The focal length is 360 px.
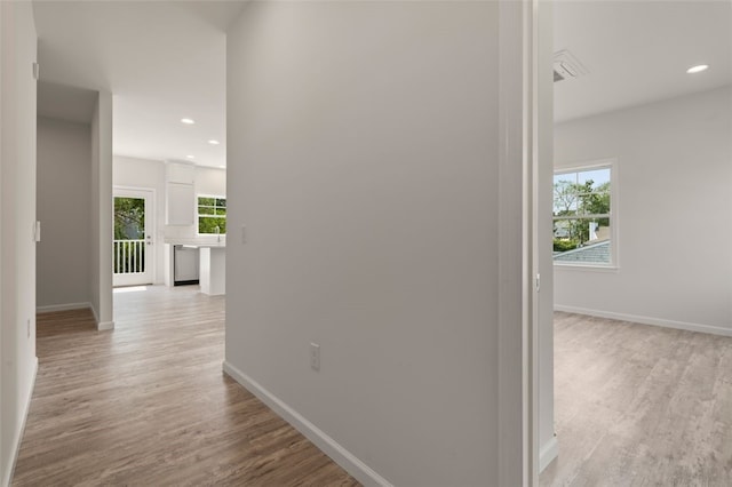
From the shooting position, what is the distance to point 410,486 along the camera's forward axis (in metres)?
1.29

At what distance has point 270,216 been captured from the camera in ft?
6.91

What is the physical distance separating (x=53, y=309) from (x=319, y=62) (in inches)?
211

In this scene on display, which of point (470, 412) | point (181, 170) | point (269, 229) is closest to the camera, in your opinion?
point (470, 412)

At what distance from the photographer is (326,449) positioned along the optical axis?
1.65m

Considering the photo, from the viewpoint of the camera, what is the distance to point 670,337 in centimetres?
364

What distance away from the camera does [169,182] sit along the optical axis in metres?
7.37

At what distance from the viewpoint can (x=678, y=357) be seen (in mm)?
3033

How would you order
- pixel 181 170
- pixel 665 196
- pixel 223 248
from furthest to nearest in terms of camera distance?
pixel 181 170 > pixel 223 248 > pixel 665 196

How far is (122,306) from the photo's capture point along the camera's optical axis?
16.5 feet

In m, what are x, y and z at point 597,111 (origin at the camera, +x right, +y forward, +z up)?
(2.88, 4.44, 1.64)

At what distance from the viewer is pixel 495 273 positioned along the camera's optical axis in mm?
1043

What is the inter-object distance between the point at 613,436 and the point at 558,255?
144 inches

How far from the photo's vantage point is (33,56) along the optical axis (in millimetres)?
2514

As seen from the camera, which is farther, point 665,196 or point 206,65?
point 665,196

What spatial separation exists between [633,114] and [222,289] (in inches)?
249

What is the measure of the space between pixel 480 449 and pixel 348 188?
1.07m

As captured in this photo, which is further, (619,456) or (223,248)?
(223,248)

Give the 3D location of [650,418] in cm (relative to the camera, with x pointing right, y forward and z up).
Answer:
(158, 199, -98)

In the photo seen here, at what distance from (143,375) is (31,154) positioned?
168cm

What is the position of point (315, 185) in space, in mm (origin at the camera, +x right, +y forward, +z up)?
(-248, 1745, 282)

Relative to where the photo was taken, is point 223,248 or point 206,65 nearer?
point 206,65

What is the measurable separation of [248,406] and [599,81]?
4259 millimetres
